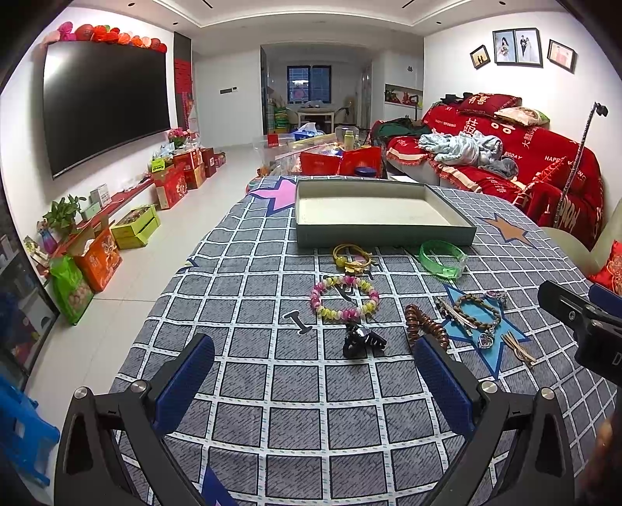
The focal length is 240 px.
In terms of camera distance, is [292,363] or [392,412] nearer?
[392,412]

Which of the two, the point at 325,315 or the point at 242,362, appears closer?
the point at 242,362

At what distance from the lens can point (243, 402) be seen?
0.524 feet

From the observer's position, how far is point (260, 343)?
0.680 ft

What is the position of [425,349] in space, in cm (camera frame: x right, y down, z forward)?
(5.0, 3.7, 9.5)

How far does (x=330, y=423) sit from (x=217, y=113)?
16.961 feet

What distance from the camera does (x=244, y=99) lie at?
3735 mm

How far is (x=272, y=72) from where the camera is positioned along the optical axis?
4391 millimetres

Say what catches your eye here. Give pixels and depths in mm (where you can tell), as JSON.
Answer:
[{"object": "brown spiral band", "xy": [425, 325]}, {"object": "pink-and-yellow bead bracelet", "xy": [344, 297]}, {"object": "green bangle", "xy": [443, 259]}, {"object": "shallow grey-green tray", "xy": [385, 235], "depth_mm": 323}, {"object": "TV", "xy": [101, 105]}, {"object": "yellow hair tie", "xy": [352, 257]}]

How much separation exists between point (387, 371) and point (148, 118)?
2918mm

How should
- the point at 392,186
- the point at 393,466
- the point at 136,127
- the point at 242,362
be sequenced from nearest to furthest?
the point at 393,466
the point at 242,362
the point at 392,186
the point at 136,127

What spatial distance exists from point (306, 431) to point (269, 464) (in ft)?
0.123

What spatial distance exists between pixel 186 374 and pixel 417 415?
0.538 feet

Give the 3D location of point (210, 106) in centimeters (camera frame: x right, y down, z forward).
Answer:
(-203.7, -316.7, 366.1)

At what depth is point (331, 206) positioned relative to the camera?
445 millimetres

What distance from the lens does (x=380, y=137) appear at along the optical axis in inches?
98.29

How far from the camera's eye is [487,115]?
138.5cm

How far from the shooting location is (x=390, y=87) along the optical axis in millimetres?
3594
